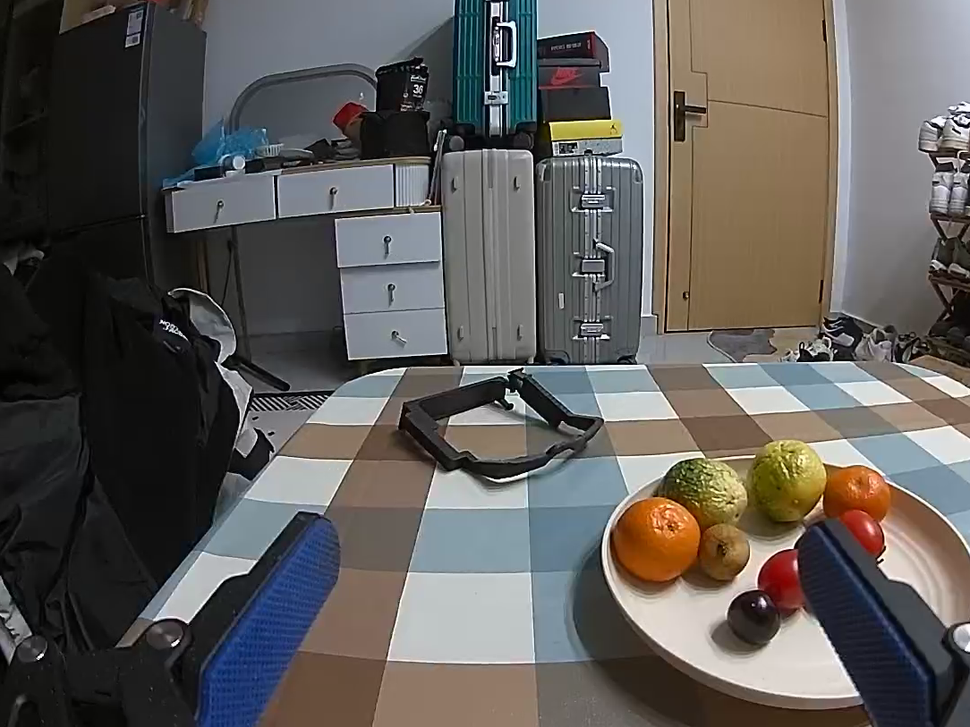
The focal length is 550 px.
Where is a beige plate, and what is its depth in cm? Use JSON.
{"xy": [678, 618], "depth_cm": 23.2}
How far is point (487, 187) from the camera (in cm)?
166.2
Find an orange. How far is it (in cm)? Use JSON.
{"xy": [653, 537], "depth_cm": 24.5}
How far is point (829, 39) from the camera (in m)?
2.158
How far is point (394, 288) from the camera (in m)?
1.718
